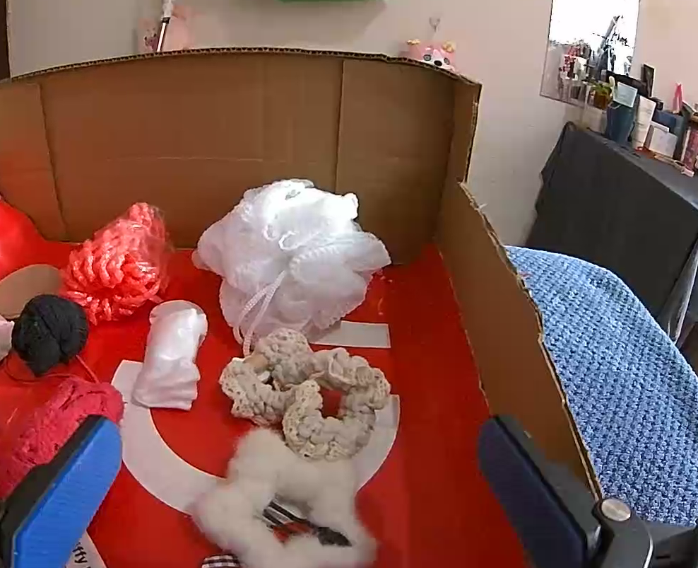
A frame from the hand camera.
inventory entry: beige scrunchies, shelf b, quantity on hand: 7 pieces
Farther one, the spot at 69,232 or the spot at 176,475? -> The spot at 69,232 lies farther out.
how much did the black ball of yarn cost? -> i can't tell its price from a photo.
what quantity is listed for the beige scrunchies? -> the entry lists 7 pieces.
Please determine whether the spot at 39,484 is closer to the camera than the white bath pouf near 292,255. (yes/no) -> Yes.
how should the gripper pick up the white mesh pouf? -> close gently around its middle and lift slowly so the mesh doesn't snag or tear.
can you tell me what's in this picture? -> a gripper is reaching into a cardboard box with a red bottom that holds a white mesh pouf, scrunchies, yarn and other soft items, with a blue textured cloth and a dark covered table off to the right.
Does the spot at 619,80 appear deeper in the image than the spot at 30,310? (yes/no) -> Yes.
